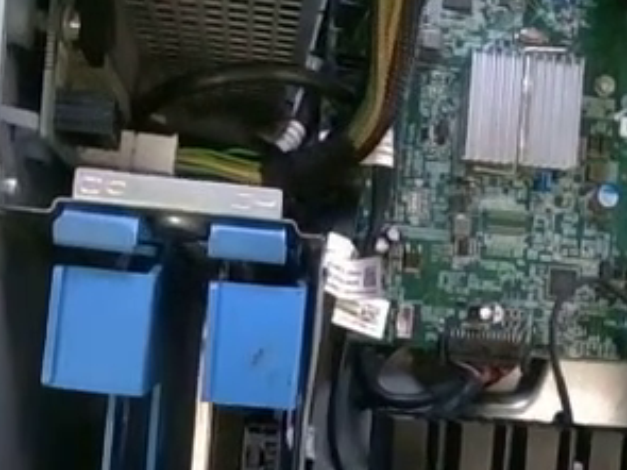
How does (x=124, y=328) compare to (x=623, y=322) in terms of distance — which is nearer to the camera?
(x=124, y=328)

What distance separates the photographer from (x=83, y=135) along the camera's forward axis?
7.90 inches

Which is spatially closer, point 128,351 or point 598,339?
point 128,351

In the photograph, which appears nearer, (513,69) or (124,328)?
(124,328)

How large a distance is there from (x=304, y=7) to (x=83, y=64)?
0.187 feet

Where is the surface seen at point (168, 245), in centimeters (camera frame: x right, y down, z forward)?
(-3.3, 0.3, 19.3)

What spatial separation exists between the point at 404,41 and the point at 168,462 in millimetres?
138

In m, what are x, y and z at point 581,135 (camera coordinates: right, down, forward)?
(0.105, -0.039, 0.337)

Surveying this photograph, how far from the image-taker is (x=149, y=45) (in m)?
0.257

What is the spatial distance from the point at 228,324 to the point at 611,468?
138 mm

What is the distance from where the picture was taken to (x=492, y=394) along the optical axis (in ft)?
1.107

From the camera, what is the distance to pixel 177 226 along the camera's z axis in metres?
0.189

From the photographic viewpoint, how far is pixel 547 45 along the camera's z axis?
1.110ft

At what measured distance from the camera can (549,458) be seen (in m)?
0.247

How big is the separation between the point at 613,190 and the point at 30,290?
0.748ft

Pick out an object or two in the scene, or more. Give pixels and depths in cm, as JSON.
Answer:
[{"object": "disk", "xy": [247, 468], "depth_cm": 18.5}]

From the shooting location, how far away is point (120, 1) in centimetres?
22.2

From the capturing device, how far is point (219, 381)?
0.179 m
